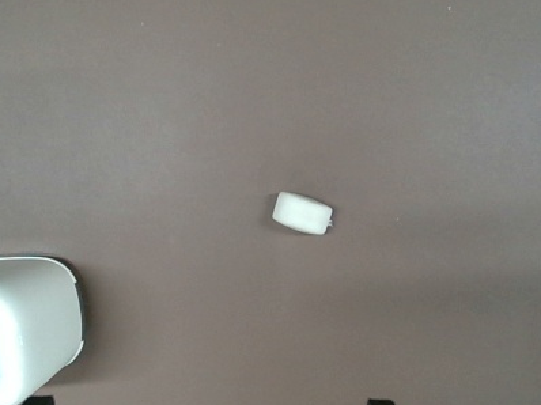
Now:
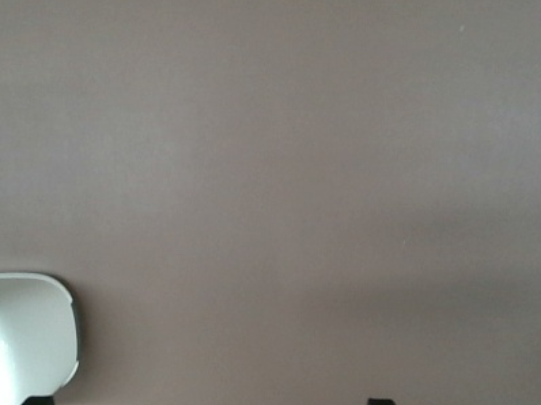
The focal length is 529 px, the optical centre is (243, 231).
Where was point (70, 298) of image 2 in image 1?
[74, 279]
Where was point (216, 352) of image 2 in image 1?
[217, 329]
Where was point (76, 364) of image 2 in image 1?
[81, 344]
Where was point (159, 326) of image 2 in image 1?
[161, 305]
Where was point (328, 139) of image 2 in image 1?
[321, 119]
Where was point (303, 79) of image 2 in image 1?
[296, 61]
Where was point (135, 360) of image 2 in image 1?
[138, 339]
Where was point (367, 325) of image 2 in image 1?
[363, 300]
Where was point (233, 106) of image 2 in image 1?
[228, 89]
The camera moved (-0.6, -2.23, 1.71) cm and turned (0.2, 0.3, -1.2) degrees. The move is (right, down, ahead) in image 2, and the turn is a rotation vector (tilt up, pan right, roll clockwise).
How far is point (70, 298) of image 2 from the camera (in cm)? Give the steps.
Same point in image 1: (74, 279)
Lens distortion: small
Corrected for the turn = (74, 279) rotated by (-0.2, -0.3, 1.2) degrees = (70, 277)
Parallax in y = 277 - 298 = -21 px
Pixels from centre = 277 - 231 = 46 px
Depth = (focal length * move down - pixels from centre * move ahead) / parallax = (529 * (-2.23) - 46 * 1.71) / (-21) = (-1179.67 - 78.66) / (-21) = -1258.33 / (-21) = 59.9 cm
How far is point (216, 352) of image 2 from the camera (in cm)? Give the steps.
Same point in image 1: (217, 329)
Lens distortion: small
Corrected for the turn = (217, 329) rotated by (-0.2, -0.3, 1.2) degrees = (212, 330)
Parallax in y = 330 - 352 = -22 px
Pixels from centre = 330 - 231 = 99 px
Depth = (focal length * move down - pixels from centre * move ahead) / parallax = (529 * (-2.23) - 99 * 1.71) / (-22) = (-1179.67 - 169.29) / (-22) = -1348.96 / (-22) = 61.3 cm
